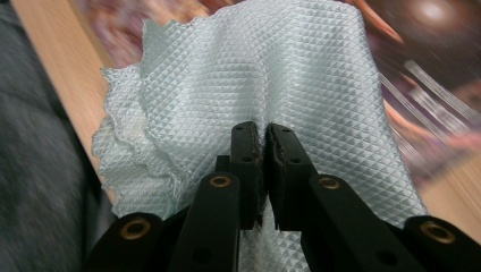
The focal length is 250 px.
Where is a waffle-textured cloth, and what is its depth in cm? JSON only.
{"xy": [250, 85], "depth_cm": 9.9}
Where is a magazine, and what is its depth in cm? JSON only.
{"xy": [431, 68], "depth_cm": 13.8}
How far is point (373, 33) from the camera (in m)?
0.141
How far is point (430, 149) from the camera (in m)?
0.128
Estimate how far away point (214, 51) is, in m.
0.105
